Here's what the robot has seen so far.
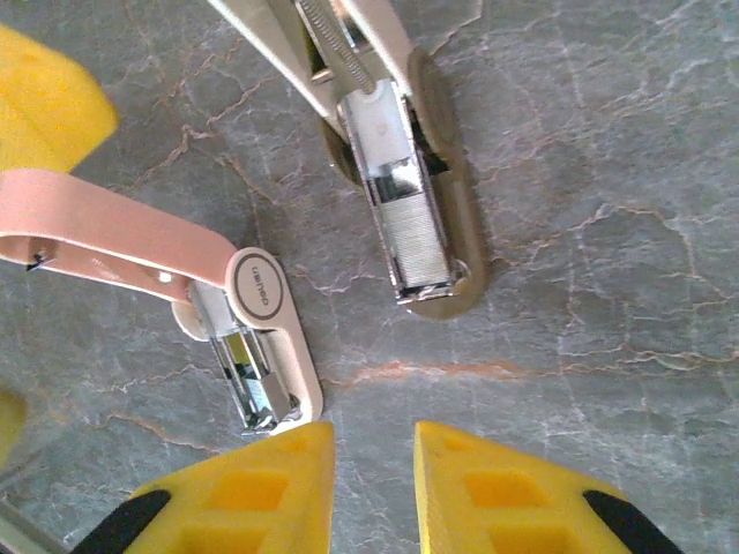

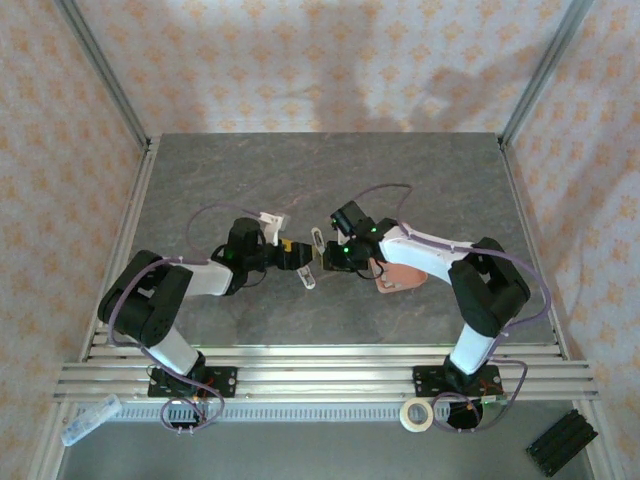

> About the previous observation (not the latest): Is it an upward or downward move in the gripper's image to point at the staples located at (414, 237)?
Up.
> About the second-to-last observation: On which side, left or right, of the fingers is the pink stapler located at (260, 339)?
Left.
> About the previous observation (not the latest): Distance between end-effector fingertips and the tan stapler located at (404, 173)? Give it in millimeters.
61 mm.
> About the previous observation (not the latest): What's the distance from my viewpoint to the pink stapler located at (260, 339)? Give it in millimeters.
144 mm.
